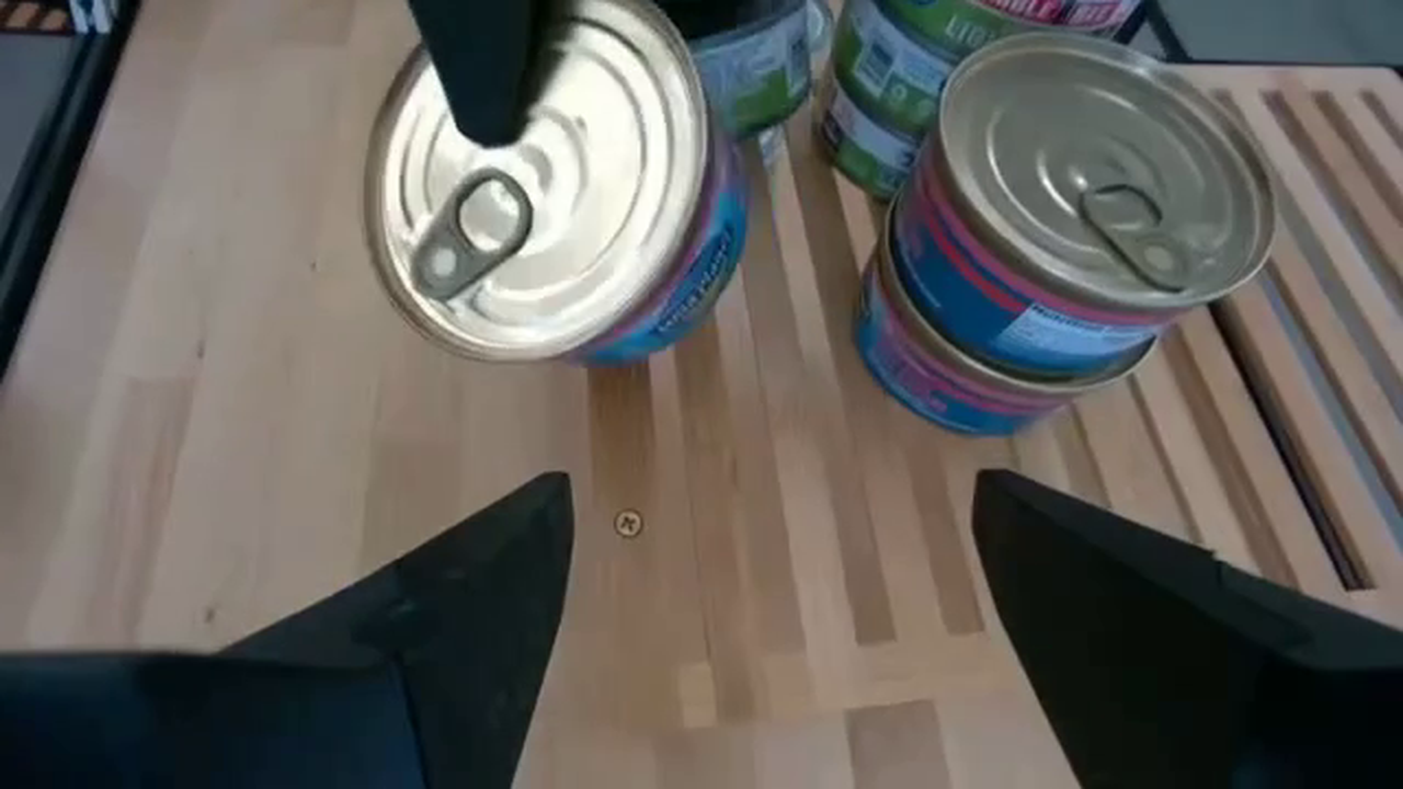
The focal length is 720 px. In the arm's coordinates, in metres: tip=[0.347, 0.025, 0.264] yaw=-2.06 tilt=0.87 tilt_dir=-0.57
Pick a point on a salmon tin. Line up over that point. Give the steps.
Salmon tin: at (976, 397)
Where the gripper would land: (696, 639)
Gap right in the image ≈ 0.079 m
Gap up in the image ≈ 0.065 m
Image right, in the arm's axes = (cos(yaw), sin(yaw)) = (cos(-2.06), sin(-2.06)) = (-0.470, -0.883)
Image up, in the arm's axes = (-sin(yaw), cos(yaw)) = (0.883, -0.470)
Move = gap right · image right + gap up · image up = 0.079 · (-0.470, -0.883) + 0.065 · (0.883, -0.470) = (0.020, -0.100) m
Goal = tip + move = (0.347, 0.025) + (0.020, -0.100) = (0.367, -0.075) m
Distance to move = √(0.020² + (-0.100)²) = 0.102 m
Lined up before the move (within 0.02 m)? 0.102 ≥ 0.02, so no
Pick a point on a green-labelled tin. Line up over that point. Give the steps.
Green-labelled tin: at (869, 152)
Where the gripper would land: (696, 639)
Gap right in the image ≈ 0.059 m
Gap up in the image ≈ 0.166 m
Image right, in the arm's axes = (cos(yaw), sin(yaw)) = (cos(-2.06), sin(-2.06)) = (-0.470, -0.883)
Image up, in the arm's axes = (-sin(yaw), cos(yaw)) = (0.883, -0.470)
Move = gap right · image right + gap up · image up = 0.059 · (-0.470, -0.883) + 0.166 · (0.883, -0.470) = (0.119, -0.130) m
Goal = tip + move = (0.347, 0.025) + (0.119, -0.130) = (0.466, -0.105) m
Distance to move = √(0.119² + (-0.130)²) = 0.176 m
Lined up before the move (within 0.02 m)? 0.176 ≥ 0.02, so no
